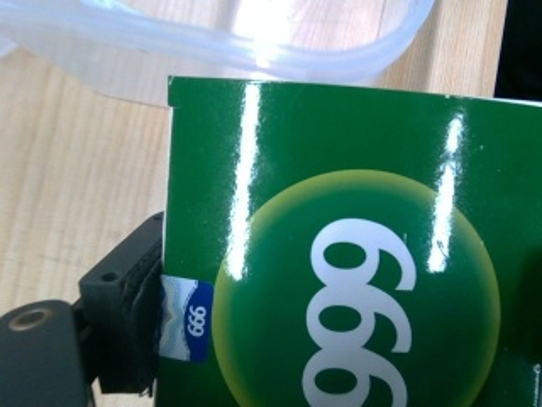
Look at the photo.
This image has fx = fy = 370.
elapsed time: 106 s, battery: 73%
what's the gap in depth from the spot at [204, 311] to the spot at [29, 228]
Give it in inches.
Answer: 5.8 in
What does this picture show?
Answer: A black gripper is beside a shiny green box marked 666 or 999, with a clear plastic container behind it on a wooden surface.
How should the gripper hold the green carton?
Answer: Gently, so it isn't crushed.
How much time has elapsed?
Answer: 106 s
How far is the green box at [359, 255] from me, looking through this camera in inches?
Answer: 2.8 in
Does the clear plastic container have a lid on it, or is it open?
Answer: The clear container appears to be open.
